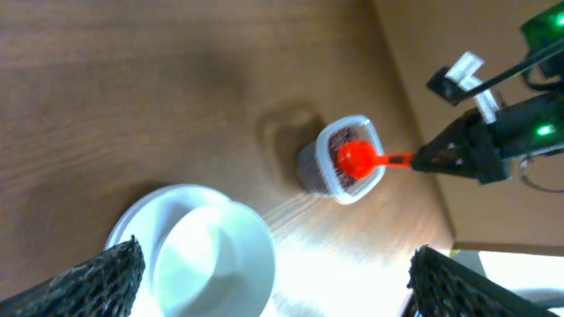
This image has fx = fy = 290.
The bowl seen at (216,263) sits 29.2 cm from the camera.
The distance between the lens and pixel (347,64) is 63.8 cm.
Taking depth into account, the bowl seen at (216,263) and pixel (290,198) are 17.1 cm apart.
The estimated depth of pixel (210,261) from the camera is 28.8 cm.
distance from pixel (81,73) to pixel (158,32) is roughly 10.7 cm
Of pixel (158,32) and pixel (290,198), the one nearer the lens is pixel (158,32).
